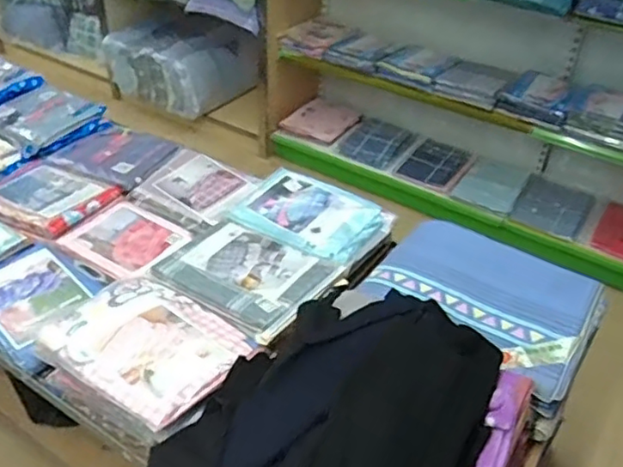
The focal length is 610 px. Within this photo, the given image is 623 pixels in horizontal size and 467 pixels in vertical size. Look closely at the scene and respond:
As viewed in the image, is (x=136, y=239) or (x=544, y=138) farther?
(x=544, y=138)

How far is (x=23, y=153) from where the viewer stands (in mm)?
2174

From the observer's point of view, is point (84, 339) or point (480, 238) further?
point (480, 238)

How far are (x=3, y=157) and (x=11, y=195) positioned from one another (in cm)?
25.0

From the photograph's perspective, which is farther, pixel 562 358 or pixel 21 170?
pixel 21 170

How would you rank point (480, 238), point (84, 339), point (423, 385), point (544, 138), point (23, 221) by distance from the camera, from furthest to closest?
point (544, 138), point (23, 221), point (480, 238), point (84, 339), point (423, 385)

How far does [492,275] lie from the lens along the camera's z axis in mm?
1564

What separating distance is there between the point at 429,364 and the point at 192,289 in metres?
0.627

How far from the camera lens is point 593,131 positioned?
2479mm

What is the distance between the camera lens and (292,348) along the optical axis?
1.181 metres

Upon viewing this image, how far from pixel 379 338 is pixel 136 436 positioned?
1.851 ft

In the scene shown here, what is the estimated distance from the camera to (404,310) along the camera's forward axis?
125.6 centimetres

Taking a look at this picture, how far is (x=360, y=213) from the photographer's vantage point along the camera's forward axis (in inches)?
71.35

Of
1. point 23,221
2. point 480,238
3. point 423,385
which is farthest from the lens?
point 23,221

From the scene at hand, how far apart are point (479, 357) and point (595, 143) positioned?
5.552 feet

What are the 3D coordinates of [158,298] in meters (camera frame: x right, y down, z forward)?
(-0.367, 0.156, 1.461)

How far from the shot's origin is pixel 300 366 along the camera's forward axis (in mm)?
1165

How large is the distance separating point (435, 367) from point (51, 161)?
160.0 cm

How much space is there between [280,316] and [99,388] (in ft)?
1.389

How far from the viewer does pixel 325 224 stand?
5.852ft

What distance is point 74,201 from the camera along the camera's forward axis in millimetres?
1954

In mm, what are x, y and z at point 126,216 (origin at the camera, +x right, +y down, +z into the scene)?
(-580, -52, 1915)

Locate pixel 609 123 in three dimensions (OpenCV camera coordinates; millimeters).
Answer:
(1185, -439, 2408)
